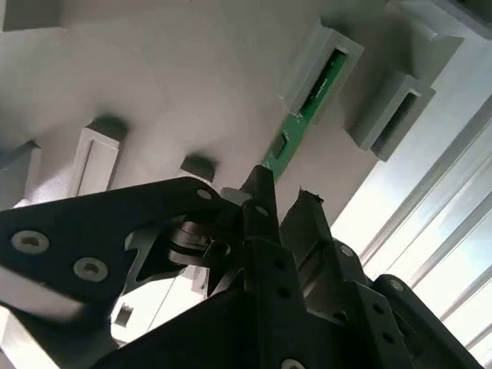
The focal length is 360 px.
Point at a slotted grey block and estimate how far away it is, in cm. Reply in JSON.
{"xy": [403, 96], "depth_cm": 14.7}
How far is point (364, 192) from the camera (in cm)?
20.4
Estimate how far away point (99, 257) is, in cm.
7.6
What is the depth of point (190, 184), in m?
0.116
